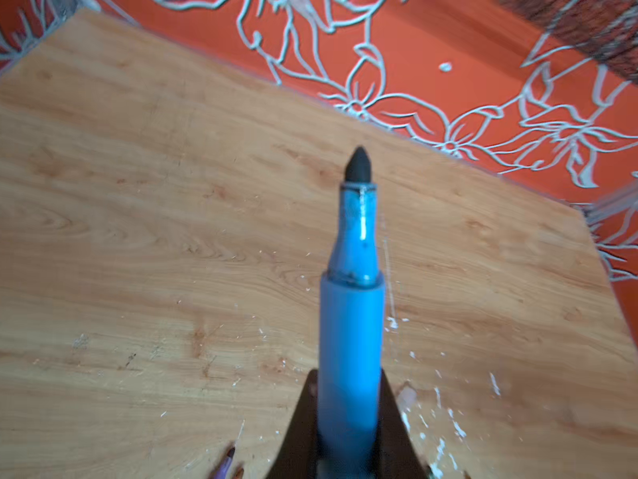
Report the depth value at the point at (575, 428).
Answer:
0.384 meters
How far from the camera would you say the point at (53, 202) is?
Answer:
0.325 meters
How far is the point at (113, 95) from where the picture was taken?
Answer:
0.401 meters
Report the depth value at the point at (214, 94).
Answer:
0.455 meters
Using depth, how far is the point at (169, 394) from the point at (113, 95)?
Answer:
0.383 meters
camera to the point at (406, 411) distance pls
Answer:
0.331 meters
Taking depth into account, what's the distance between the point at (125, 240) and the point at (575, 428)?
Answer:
0.668 meters
